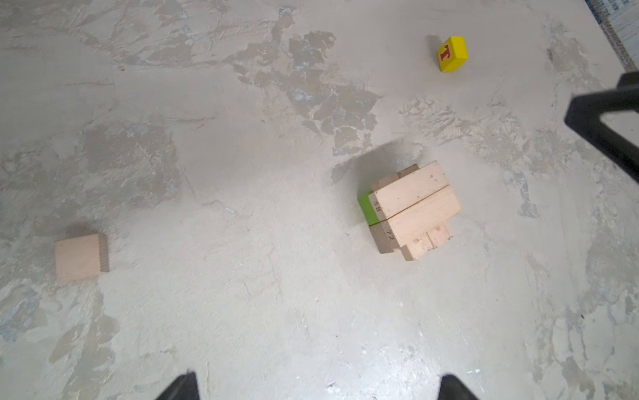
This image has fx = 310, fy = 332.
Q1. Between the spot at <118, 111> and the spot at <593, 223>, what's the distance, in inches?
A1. 22.3 inches

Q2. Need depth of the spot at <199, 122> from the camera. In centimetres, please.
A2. 30.5 centimetres

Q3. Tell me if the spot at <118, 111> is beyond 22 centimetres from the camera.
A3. yep

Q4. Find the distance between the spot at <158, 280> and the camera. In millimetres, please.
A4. 271 millimetres

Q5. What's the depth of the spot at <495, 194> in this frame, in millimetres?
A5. 380 millimetres

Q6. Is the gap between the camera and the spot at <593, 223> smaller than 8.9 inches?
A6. nope

